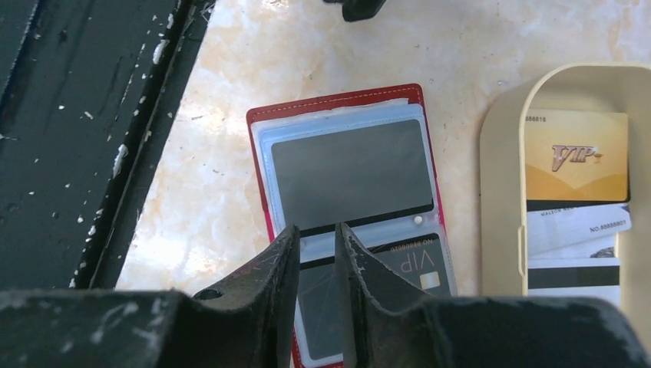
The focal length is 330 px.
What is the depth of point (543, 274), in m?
0.202
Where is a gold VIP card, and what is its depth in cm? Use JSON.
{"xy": [575, 139], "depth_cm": 19.6}
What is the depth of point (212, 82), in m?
0.187
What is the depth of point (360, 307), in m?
0.070
